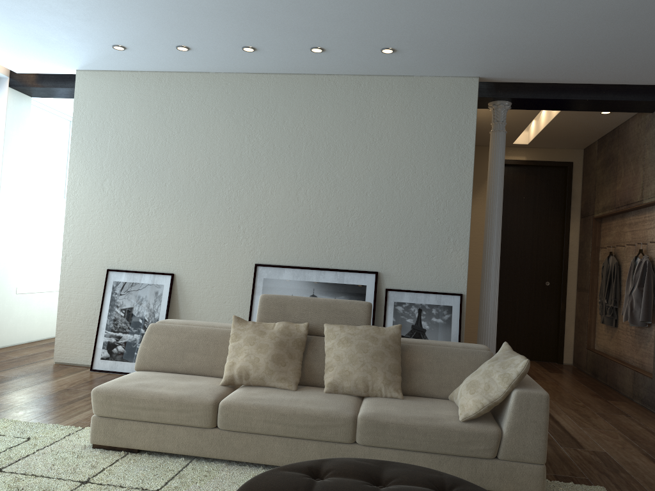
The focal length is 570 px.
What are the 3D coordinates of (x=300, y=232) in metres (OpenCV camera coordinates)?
(-0.25, -0.13, 5.42)

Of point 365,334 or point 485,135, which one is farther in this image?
point 485,135

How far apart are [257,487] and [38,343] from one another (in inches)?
225

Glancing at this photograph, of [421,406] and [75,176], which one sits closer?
[421,406]

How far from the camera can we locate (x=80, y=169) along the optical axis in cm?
576

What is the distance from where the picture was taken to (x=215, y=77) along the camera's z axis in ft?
18.4

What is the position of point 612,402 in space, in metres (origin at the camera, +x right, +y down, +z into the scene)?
(2.80, 1.54, 5.58)

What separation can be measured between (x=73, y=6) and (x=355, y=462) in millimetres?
3887

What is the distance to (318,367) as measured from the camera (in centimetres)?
368

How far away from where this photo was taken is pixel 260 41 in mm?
4738

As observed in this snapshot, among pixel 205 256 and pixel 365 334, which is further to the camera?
pixel 205 256

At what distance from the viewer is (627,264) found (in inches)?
250

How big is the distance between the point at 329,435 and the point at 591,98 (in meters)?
4.16

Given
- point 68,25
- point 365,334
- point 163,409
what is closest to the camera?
point 163,409

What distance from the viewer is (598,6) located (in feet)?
12.3

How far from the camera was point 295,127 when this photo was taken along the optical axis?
5.47 metres

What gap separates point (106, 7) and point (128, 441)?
313 centimetres

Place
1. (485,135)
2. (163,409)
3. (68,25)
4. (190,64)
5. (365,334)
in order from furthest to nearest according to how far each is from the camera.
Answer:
(485,135)
(190,64)
(68,25)
(365,334)
(163,409)

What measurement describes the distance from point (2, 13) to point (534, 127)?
6.08 meters

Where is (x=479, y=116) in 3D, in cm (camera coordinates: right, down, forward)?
(176, -150, 659)

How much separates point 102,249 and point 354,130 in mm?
2784

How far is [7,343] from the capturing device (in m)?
6.47

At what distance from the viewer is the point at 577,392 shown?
5.97 m
